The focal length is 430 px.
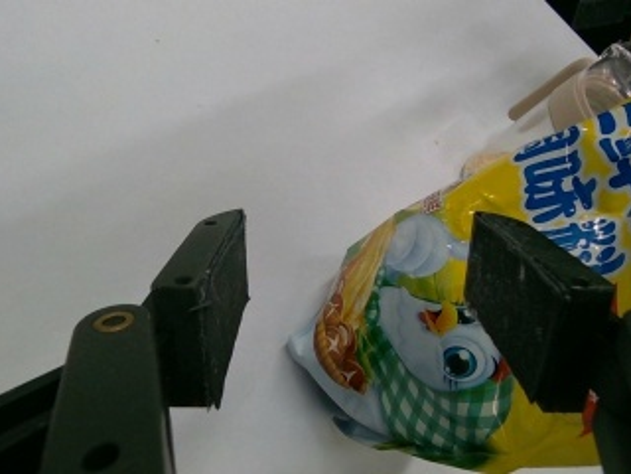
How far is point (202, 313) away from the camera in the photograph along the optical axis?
0.07 metres

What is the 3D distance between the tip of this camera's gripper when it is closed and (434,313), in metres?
0.05

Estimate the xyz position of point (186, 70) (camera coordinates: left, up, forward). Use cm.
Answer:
(7.2, 9.3, 23.9)

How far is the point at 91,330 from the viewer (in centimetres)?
6.6

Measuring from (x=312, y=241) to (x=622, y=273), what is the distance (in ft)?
0.47

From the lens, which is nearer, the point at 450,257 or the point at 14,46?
the point at 450,257

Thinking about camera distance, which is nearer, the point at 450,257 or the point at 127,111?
the point at 450,257

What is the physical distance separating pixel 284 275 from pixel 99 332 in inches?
5.79

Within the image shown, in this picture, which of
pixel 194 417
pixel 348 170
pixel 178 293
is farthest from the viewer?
pixel 348 170

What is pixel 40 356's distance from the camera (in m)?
0.15

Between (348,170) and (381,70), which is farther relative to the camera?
(381,70)

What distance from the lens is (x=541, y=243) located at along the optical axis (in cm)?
8.5

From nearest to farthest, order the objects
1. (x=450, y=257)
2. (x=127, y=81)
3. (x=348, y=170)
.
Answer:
(x=450, y=257)
(x=127, y=81)
(x=348, y=170)

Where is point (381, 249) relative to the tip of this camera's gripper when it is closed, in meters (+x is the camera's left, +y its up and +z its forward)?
(-0.016, -0.003, 0.057)

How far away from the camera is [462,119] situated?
1.116 ft

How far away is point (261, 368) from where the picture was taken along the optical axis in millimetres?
187

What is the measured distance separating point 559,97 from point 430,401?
20.0cm

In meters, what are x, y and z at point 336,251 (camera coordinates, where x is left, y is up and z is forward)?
(-0.011, -0.008, 0.232)

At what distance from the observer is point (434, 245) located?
0.15 meters

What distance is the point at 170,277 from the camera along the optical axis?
75 mm

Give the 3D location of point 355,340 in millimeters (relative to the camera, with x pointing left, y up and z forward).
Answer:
(-15, -39, 161)

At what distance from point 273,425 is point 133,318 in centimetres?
12.8

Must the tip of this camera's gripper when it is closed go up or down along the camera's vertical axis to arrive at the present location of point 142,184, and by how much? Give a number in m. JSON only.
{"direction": "up", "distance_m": 0.026}

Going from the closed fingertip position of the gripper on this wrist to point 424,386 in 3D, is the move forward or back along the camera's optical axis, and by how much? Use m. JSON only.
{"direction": "forward", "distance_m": 0.026}

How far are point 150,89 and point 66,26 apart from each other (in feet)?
0.17

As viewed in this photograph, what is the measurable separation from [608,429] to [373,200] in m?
0.20

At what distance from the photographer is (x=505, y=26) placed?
0.45 metres
